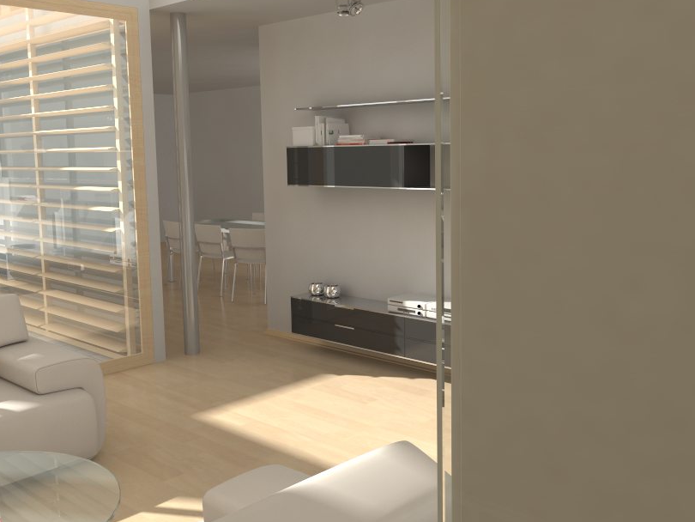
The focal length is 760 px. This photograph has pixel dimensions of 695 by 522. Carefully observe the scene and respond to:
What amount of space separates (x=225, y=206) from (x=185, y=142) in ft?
24.4

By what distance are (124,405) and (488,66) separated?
499 centimetres

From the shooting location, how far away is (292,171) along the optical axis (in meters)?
5.99

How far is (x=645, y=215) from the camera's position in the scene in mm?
317

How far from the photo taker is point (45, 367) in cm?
389

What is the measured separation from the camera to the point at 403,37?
5446 millimetres

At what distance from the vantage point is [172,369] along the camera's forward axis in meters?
5.81

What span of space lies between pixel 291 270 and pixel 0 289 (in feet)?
7.70

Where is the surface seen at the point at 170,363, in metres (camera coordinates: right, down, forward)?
(-1.38, 0.80, 5.98)

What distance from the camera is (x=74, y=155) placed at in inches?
212

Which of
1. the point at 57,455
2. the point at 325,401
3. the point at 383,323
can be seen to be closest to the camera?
the point at 57,455

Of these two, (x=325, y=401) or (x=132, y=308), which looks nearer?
(x=325, y=401)

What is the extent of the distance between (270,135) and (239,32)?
1.06 m

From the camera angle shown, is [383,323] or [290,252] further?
[290,252]

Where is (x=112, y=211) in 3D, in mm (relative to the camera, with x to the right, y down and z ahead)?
(-1728, -365, 5632)

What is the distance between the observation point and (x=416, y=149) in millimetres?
5292

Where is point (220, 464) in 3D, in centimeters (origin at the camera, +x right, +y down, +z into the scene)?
(-67, 106, 403)

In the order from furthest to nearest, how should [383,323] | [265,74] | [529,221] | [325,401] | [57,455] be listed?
[265,74] → [383,323] → [325,401] → [57,455] → [529,221]

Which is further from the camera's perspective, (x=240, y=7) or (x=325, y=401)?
(x=240, y=7)

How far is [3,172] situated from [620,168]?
5.31m

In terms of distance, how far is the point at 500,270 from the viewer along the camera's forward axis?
37 cm

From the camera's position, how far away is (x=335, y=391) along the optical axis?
5.19m

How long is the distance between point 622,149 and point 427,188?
189 inches
